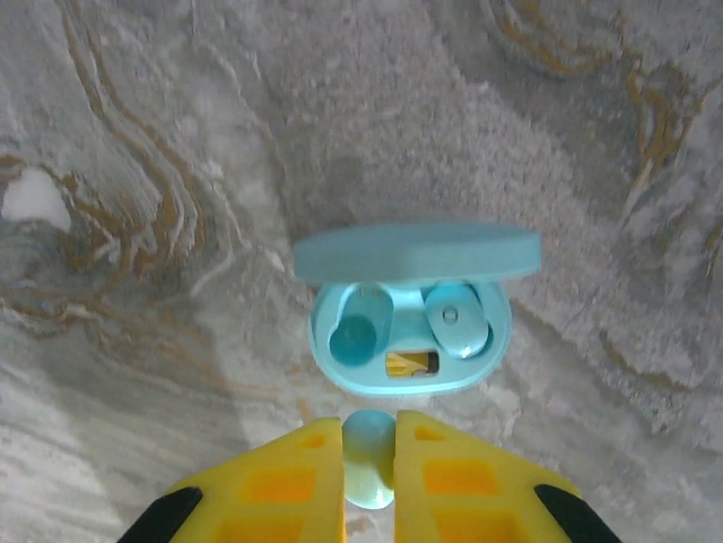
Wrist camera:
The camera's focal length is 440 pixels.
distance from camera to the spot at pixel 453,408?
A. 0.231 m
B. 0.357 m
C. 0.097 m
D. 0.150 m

D

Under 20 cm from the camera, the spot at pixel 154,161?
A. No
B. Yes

B

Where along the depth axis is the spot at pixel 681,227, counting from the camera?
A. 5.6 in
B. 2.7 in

A

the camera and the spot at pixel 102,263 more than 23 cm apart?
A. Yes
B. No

B

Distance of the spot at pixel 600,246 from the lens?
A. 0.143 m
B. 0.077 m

A

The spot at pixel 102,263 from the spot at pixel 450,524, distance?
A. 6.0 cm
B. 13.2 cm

B

